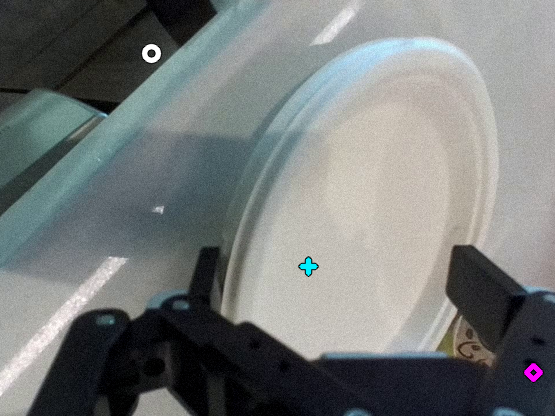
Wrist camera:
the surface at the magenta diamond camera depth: 8.4 cm
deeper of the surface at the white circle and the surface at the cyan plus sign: The surface at the white circle
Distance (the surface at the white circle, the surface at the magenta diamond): 26.4 cm
